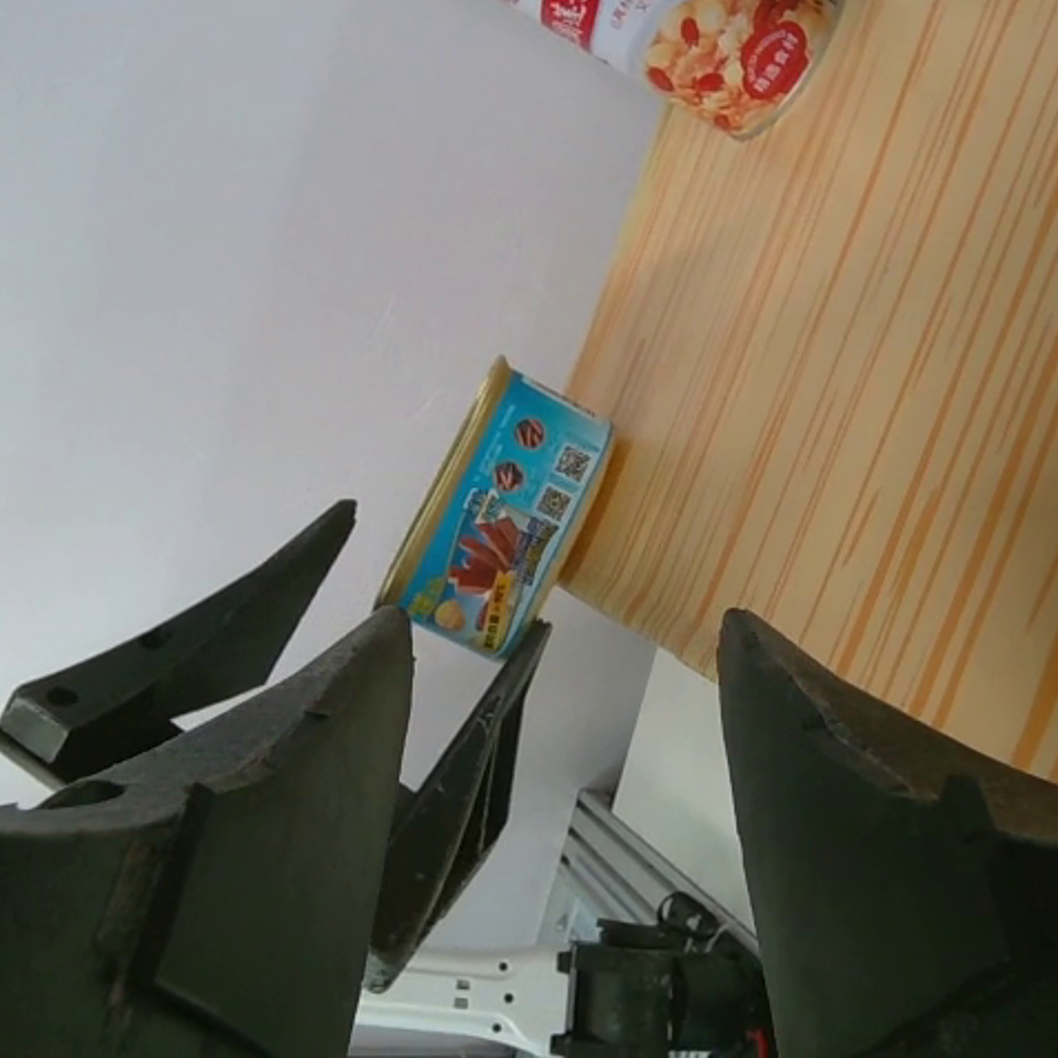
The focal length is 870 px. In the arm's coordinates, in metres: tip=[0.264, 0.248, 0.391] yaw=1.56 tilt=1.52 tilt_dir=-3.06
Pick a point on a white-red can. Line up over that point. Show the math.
White-red can: at (728, 54)
Spot straight below the gripper: (853, 690)
Offset right in the picture: about 0.008 m, ignoring height (the point only appears left of the landing spot because of the viewpoint)
Offset up in the picture: about 0.219 m
Picture right, in the arm's axes = (cos(yaw), sin(yaw)) = (cos(1.56), sin(1.56)) = (0.011, 1.000)
Picture up, in the arm's axes = (-sin(yaw), cos(yaw)) = (-1.000, 0.011)
Move = offset right * picture right + offset up * picture up = 0.008 * (0.011, 1.000) + 0.219 * (-1.000, 0.011) = (-0.219, 0.010) m
Goal = tip + move = (0.264, 0.248) + (-0.219, 0.010) = (0.045, 0.258) m
Distance to move = sqrt((-0.219)^2 + 0.010^2) = 0.219 m
Already lined up (within 0.02 m)? 0.219 >= 0.02, so no
